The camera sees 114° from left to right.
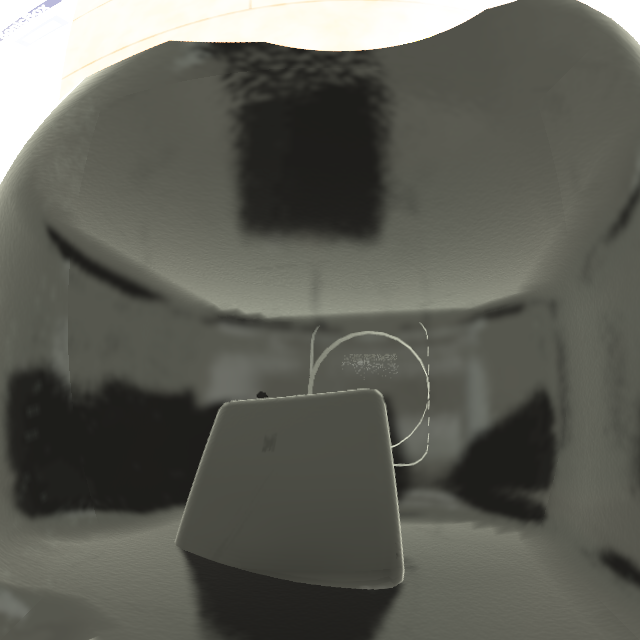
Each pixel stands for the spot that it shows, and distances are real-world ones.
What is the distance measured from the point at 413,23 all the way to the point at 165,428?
0.516 metres

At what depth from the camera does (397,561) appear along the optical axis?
0.096ft

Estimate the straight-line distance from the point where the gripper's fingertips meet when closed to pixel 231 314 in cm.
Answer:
9.7

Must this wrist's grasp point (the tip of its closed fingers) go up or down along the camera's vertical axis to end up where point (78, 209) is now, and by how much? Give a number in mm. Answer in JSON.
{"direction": "up", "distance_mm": 16}

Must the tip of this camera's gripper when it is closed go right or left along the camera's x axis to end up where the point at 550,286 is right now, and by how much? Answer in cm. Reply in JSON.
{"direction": "right", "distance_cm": 2.6}

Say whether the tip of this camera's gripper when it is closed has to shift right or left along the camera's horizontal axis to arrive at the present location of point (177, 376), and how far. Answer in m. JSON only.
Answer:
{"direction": "left", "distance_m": 0.035}

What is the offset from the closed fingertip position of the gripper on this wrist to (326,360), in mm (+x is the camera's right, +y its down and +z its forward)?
(-7, 4, -91)

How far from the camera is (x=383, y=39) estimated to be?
306 millimetres

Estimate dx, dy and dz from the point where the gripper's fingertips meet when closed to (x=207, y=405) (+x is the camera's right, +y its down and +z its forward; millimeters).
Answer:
(-31, 13, -98)

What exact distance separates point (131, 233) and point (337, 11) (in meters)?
0.488

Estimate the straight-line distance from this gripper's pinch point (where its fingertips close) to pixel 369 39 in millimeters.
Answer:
408

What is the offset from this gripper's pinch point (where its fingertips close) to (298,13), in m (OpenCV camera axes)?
(-0.038, -0.423, 0.138)

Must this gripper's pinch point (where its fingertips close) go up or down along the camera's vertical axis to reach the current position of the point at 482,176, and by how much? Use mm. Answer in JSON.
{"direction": "up", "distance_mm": 16}

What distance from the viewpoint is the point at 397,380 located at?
6.2 cm

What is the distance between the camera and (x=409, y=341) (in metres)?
0.063

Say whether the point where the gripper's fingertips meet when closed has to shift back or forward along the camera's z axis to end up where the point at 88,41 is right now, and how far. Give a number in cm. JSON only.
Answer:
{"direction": "forward", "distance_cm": 13.4}

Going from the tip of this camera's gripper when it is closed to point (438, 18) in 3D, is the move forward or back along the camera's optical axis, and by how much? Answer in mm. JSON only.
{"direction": "forward", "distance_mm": 130}

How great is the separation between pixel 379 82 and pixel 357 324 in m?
0.053

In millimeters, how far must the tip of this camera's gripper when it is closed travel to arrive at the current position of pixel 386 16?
448

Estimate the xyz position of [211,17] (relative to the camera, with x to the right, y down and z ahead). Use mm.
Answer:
(-155, -433, 296)
